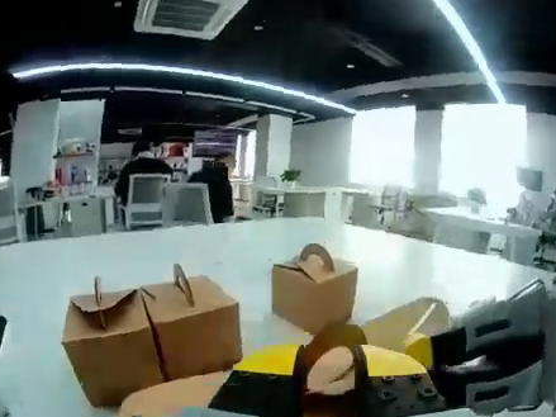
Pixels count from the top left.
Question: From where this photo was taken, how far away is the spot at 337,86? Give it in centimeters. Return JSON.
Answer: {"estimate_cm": 433.3}

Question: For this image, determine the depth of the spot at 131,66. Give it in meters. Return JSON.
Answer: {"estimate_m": 2.938}

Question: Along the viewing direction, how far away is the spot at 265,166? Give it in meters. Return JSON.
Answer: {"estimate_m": 5.733}

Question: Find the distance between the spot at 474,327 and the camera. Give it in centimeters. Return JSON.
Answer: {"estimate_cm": 11.7}

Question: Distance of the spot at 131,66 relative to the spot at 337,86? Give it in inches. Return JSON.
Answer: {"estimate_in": 134.4}

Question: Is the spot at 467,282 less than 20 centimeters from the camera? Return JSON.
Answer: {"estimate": false}

